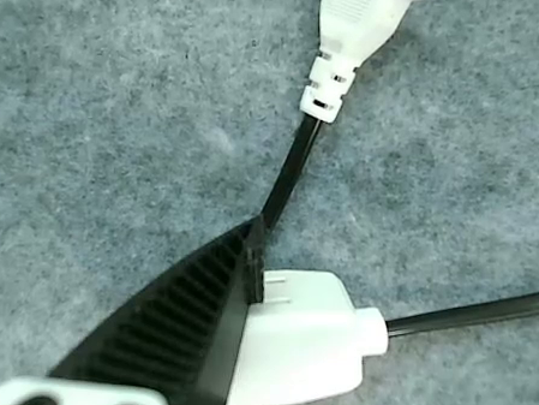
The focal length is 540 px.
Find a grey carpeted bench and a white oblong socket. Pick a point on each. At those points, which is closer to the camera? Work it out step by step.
Grey carpeted bench: at (63, 81), depth ≈ 14.2 cm
White oblong socket: at (301, 339), depth ≈ 11.4 cm
Compare the depths: 11.4 < 14.2
Closer: white oblong socket
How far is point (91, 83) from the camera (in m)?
0.142
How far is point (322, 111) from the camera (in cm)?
13.0
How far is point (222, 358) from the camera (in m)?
0.094
